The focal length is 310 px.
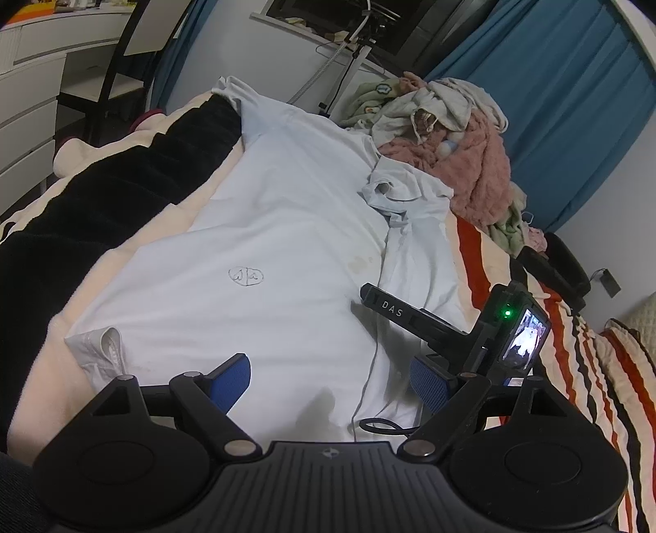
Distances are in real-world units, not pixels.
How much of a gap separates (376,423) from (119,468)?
23.2cm

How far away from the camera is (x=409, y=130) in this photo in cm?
112.0

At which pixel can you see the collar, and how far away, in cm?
(232, 89), 44.3 cm

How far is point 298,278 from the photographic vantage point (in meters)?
0.288

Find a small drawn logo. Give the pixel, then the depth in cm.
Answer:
(246, 276), 25.2 cm

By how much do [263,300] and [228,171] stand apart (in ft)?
0.634

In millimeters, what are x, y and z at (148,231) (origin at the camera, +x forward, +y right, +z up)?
(227, -158, 47)

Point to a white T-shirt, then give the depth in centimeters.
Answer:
(254,230), 29.0 centimeters

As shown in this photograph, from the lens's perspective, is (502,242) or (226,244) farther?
(502,242)

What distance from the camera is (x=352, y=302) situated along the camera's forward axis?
1.029 feet

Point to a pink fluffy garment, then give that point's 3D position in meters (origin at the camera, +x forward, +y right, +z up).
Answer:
(471,164), at (1.054, 0.557, 0.481)

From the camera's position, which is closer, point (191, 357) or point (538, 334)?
point (191, 357)

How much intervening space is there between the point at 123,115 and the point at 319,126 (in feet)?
5.154

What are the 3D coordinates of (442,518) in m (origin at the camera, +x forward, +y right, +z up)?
(0.039, 0.020, -0.041)

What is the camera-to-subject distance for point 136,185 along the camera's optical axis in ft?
0.764

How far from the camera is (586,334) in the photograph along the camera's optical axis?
87.0 cm

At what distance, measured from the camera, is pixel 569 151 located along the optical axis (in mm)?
1372

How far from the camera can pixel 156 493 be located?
40mm

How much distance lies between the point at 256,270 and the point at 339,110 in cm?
145.4

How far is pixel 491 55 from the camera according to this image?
1.102 m
